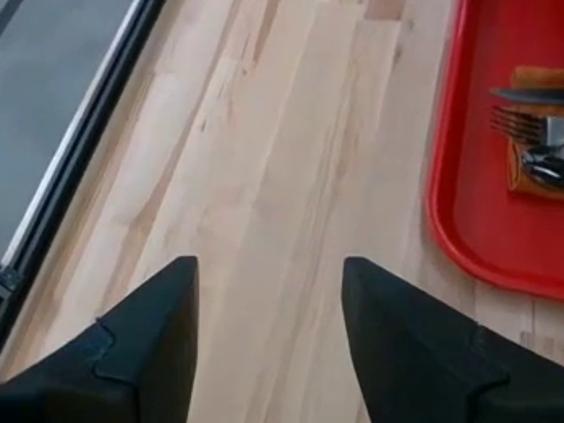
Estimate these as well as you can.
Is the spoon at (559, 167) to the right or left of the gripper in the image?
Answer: Right.
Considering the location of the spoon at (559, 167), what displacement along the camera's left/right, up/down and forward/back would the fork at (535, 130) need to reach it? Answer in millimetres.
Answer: Right: 8 mm, down: 32 mm, back: 20 mm.
